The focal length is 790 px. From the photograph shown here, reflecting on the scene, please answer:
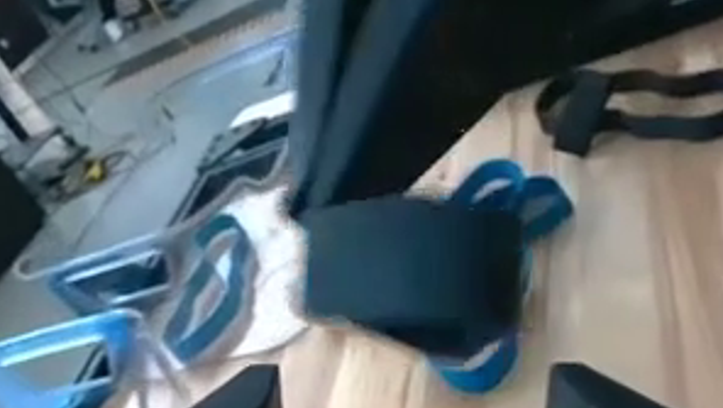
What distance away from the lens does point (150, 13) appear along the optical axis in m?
5.621

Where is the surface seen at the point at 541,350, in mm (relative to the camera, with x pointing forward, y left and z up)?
(372, -85, -70)

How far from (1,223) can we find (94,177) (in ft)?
1.880

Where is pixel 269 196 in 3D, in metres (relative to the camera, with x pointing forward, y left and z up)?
(0.641, 0.074, 0.005)

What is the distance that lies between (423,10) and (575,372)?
0.217ft

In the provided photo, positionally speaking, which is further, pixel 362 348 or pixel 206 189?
pixel 206 189

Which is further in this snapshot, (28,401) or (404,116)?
(28,401)

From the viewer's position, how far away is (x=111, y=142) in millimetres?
4116

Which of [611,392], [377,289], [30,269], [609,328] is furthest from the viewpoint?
[30,269]

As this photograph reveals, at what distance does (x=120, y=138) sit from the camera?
4161 mm

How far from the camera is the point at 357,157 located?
13.8 centimetres

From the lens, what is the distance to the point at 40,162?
404.9 cm

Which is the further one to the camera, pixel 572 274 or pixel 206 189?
pixel 206 189

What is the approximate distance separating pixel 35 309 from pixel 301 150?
3.123m

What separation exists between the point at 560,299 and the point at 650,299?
0.148 ft

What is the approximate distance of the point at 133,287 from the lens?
1.951 feet

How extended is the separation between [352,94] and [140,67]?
5196 millimetres

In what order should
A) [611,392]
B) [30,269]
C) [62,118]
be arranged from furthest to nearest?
1. [62,118]
2. [30,269]
3. [611,392]

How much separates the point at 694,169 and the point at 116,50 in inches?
211.06

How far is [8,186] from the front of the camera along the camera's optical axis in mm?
3565

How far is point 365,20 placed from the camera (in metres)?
0.147

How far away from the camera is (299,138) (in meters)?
0.146

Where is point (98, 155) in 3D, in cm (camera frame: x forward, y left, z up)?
(400.9, 132.7, 24.2)
